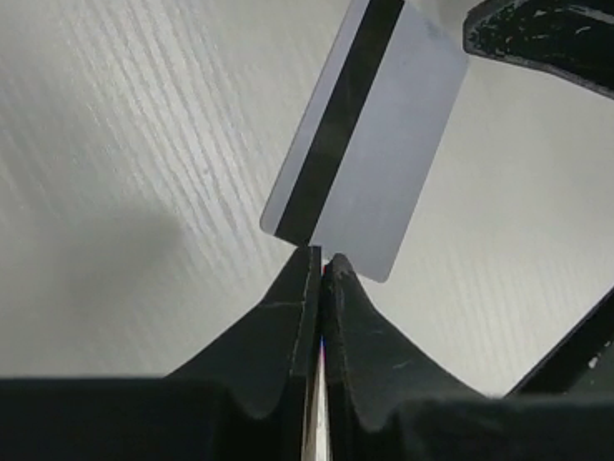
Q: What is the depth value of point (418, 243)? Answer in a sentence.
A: In camera coordinates, point (418, 243) has a depth of 223 mm.
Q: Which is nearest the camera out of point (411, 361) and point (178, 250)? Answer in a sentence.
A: Between point (411, 361) and point (178, 250), the one more in the foreground is point (411, 361).
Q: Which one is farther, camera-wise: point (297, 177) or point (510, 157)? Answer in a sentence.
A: Comparing point (510, 157) and point (297, 177), the more distant object is point (510, 157).
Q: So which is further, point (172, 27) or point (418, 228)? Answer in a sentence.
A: In terms of distance to the camera, between point (172, 27) and point (418, 228) the larger belongs to point (418, 228).
